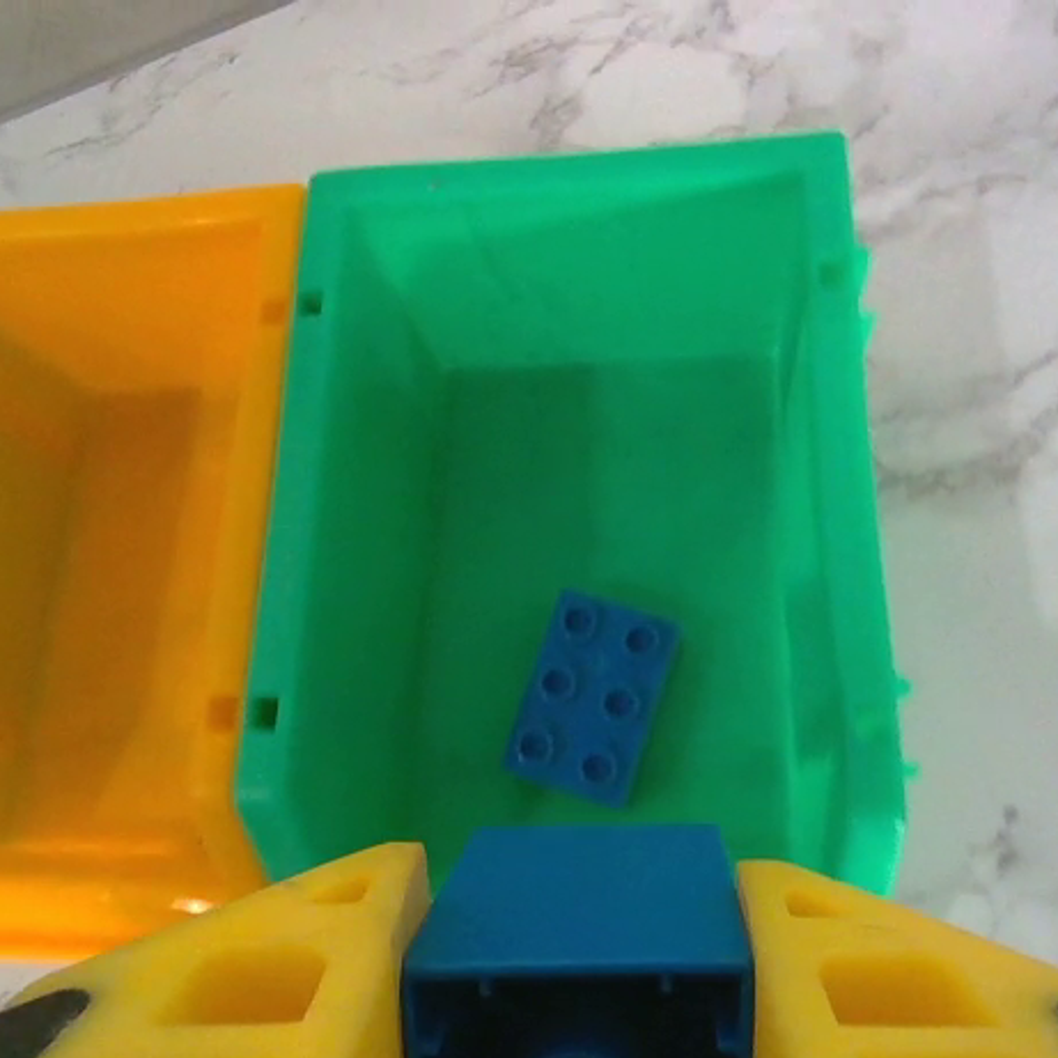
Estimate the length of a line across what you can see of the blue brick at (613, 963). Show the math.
Physical size ~ 2.8 cm
Opposite edges: (405, 963), (751, 963)
Apparent size = 751 - 405 = 346 px
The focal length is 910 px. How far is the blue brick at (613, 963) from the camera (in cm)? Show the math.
Depth = focal length * physical size / apparent size = 910 * 2.8 / 346 = 7.4 cm
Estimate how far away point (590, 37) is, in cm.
30.6
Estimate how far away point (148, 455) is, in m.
0.284
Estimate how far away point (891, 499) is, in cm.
24.6
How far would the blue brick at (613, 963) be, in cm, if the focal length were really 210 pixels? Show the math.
Depth = focal length * physical size / apparent size = 210 * 2.8 / 346 = 1.7 cm
